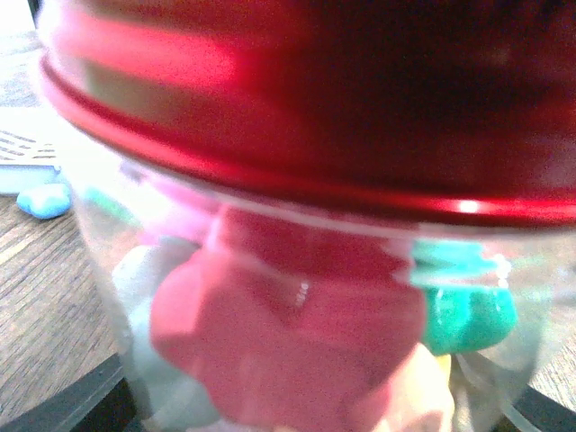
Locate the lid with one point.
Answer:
(297, 118)

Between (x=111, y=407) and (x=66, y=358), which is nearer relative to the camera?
(x=111, y=407)

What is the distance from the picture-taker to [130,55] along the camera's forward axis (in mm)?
206

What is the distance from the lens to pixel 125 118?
0.198 m

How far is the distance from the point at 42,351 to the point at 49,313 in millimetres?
17

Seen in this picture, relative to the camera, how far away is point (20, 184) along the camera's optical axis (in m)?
0.188

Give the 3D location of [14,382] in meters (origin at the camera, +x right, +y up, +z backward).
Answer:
(-0.086, -0.051, -0.109)

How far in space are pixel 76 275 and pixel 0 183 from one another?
89mm

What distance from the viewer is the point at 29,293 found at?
0.136 metres

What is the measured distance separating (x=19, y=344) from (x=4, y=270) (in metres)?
0.041

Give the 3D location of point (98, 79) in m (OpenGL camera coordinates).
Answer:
(-0.115, 0.083, -0.207)

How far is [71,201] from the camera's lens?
18.0cm

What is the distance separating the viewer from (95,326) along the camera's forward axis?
12.8cm

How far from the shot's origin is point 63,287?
5.51 inches

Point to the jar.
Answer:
(297, 307)

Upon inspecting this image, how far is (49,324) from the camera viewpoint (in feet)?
0.414
